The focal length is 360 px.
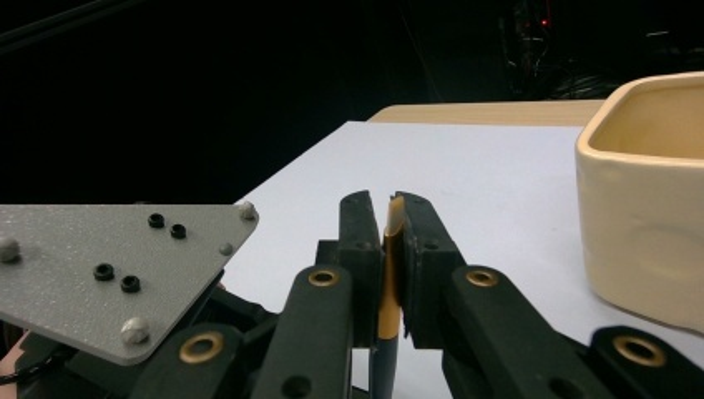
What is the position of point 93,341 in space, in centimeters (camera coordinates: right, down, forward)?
(-6.2, 3.5, 8.7)

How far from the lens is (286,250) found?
15.96 inches

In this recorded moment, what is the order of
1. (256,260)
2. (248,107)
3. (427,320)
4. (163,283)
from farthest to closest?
(248,107) > (256,260) > (163,283) > (427,320)

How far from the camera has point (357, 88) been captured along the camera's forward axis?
64.95 inches

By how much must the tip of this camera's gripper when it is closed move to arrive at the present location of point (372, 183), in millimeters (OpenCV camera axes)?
(18, -25, 339)

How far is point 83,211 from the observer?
0.11 metres

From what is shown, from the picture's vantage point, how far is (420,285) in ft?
0.25

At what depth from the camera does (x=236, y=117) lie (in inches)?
47.89

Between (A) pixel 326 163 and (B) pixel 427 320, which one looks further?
(A) pixel 326 163

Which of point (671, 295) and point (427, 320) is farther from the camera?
point (671, 295)

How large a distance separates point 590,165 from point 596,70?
2.01 metres

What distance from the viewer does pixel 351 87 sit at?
164.9 centimetres

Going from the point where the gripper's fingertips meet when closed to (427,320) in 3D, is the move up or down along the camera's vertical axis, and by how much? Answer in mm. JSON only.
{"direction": "down", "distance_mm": 20}

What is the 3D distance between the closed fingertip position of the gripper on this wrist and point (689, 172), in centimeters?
12.7

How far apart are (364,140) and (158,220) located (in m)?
0.48

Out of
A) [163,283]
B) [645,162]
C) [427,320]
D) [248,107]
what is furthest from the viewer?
[248,107]

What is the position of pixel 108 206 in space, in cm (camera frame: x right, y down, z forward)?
(-7.7, 0.3, 11.3)

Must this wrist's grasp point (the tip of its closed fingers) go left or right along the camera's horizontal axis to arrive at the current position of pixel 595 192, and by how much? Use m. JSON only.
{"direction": "right", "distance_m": 0.109}

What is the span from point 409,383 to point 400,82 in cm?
152.6

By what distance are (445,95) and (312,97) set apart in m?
0.61

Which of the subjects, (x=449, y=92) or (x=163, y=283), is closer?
(x=163, y=283)

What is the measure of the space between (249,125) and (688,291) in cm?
123.5

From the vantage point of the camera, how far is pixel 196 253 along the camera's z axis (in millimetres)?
114

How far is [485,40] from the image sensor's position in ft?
4.86

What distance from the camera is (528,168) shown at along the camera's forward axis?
0.36 m

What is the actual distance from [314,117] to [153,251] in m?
1.41

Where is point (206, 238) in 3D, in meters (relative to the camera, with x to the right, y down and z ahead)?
(-0.048, 0.013, 0.119)
